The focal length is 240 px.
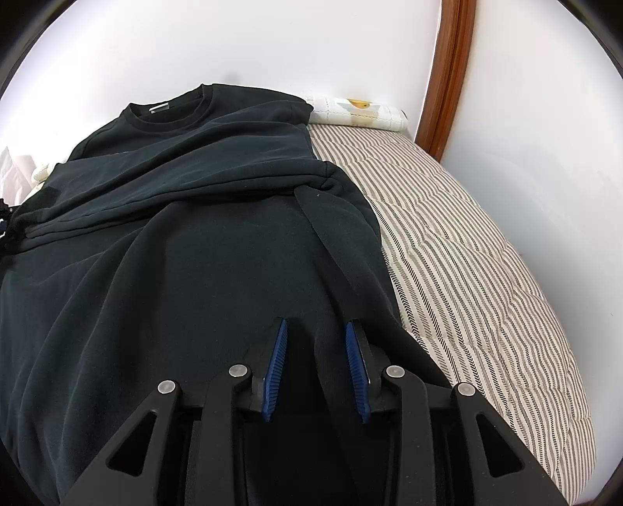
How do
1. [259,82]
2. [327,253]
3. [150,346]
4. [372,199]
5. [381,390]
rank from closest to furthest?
[381,390] → [150,346] → [327,253] → [372,199] → [259,82]

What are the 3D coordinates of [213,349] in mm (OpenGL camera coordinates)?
(-47, -40, -101)

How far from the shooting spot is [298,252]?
13.9 cm

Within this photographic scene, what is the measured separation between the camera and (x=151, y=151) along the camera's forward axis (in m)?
0.238

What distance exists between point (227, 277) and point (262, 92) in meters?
0.343

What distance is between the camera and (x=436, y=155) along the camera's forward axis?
1.446 feet

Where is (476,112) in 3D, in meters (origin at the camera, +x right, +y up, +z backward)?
(0.307, 0.291, -0.311)

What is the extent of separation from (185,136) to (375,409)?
1.167 ft

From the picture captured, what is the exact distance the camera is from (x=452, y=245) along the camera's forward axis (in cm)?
18.2

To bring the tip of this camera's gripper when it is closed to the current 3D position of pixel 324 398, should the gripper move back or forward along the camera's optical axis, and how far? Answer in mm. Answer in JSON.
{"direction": "back", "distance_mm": 38}

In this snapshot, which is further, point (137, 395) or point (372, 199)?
point (372, 199)

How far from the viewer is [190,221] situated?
0.504 feet

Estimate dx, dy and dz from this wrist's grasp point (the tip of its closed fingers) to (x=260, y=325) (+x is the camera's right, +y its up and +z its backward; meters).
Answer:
(-0.027, 0.008, 0.019)

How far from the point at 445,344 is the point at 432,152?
474mm

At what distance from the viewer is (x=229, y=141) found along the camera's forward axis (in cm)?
22.3

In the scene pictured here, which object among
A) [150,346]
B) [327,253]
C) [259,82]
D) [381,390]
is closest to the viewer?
[381,390]

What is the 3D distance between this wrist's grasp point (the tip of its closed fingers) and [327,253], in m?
0.044

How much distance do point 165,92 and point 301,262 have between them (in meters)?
0.447

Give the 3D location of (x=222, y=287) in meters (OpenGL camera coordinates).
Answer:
(-0.050, -0.012, -0.123)

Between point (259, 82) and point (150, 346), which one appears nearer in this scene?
point (150, 346)

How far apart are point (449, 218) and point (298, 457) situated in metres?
0.233

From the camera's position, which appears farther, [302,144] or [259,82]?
[259,82]

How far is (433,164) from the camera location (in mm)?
313

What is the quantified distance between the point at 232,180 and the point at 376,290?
0.126 m

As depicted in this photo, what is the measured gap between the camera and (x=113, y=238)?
14.2 centimetres

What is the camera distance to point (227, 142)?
222mm

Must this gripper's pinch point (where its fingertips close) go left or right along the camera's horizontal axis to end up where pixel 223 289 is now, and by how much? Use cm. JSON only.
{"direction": "left", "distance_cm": 5.0}
